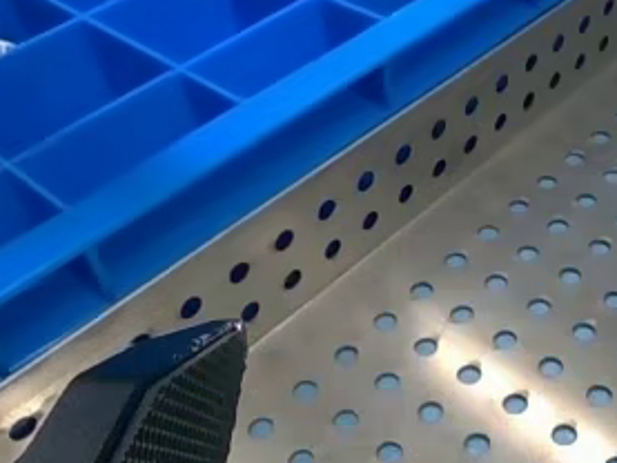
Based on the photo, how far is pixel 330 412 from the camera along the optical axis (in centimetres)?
23.4

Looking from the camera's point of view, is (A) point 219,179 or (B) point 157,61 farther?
(B) point 157,61

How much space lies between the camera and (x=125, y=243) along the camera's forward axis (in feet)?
0.712

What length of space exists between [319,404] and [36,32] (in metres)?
0.185

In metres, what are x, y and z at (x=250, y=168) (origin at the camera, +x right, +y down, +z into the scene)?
(-0.014, -0.016, 0.236)

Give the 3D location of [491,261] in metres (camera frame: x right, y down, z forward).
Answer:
(0.056, 0.009, 0.267)

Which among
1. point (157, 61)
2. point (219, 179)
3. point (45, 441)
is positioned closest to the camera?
point (45, 441)

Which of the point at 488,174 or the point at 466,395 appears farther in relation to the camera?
the point at 488,174

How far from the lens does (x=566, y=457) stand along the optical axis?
0.213 meters

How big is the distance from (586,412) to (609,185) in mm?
94

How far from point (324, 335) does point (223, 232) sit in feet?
0.158

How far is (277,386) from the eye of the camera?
243 millimetres

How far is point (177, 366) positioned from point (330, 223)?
0.171m

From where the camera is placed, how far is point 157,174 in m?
0.220

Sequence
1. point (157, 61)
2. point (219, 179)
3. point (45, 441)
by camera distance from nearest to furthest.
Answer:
point (45, 441)
point (219, 179)
point (157, 61)

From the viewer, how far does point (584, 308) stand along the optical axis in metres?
0.247

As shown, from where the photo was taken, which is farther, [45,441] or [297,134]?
[297,134]

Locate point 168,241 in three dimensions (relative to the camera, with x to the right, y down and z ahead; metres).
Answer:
(-0.034, 0.003, 0.226)

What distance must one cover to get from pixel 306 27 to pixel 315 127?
0.079 meters

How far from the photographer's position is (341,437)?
0.228 m

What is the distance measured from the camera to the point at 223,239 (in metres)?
0.226

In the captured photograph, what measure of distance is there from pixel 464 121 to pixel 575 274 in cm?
6.2

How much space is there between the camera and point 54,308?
209mm
